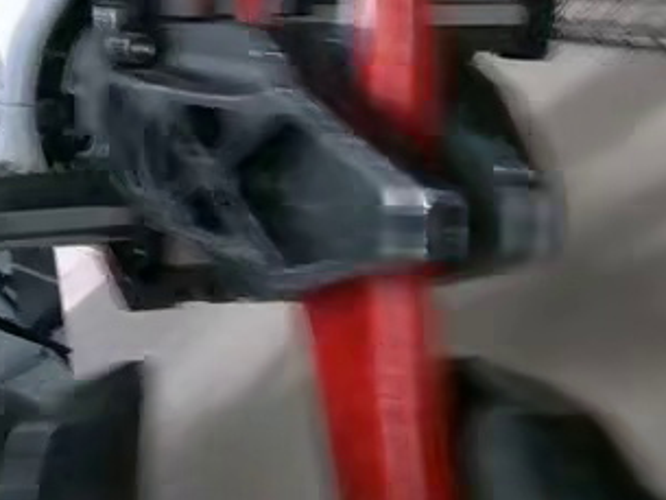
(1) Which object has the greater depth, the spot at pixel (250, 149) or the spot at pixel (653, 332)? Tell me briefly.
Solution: Farther: the spot at pixel (653, 332)
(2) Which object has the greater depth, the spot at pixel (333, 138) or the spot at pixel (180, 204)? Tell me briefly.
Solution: Farther: the spot at pixel (180, 204)
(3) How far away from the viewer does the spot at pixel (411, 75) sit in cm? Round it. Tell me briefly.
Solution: Roughly 8 cm from the viewpoint.
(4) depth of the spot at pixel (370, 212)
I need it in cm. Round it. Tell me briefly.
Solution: I'd say 7 cm.
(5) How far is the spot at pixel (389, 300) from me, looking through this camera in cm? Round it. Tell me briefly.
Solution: Looks like 8 cm.
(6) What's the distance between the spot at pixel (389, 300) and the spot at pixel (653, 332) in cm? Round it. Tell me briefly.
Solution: Somewhere around 14 cm.
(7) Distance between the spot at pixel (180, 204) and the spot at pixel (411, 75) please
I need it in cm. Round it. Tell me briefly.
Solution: It's about 4 cm.
